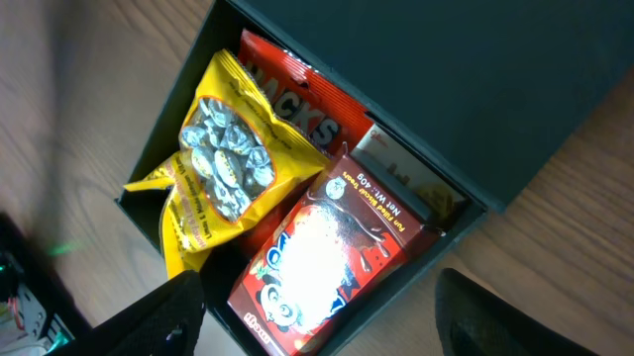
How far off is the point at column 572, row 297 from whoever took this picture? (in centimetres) Roughly 20.5 cm from the viewpoint.
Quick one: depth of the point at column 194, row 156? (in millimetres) It's 229 mm away.
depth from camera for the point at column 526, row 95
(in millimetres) Close to 151 mm.
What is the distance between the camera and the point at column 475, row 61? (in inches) I'd estimate 6.2 in.
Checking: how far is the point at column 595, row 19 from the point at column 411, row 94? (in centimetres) 9.6 cm
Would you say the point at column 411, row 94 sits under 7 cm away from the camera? no
